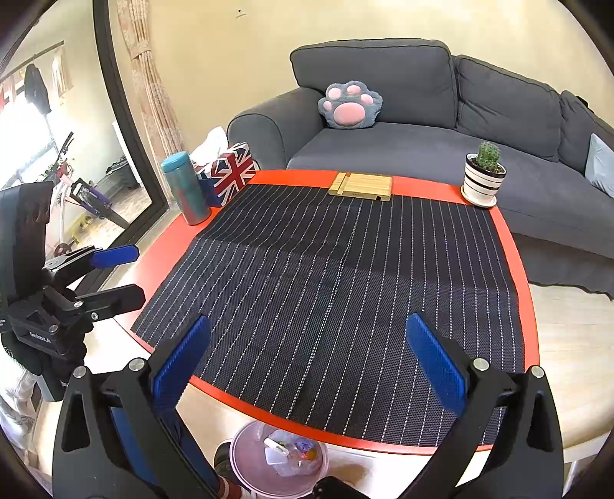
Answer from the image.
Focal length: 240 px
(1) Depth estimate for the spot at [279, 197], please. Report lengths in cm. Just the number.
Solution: 50.3
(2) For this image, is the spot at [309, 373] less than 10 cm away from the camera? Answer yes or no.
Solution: No
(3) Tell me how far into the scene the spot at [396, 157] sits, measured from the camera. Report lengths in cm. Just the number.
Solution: 66.6
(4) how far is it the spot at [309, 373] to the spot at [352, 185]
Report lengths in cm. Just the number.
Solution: 36.9
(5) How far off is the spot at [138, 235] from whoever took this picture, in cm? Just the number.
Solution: 132.7
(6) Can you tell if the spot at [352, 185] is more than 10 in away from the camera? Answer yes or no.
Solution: Yes
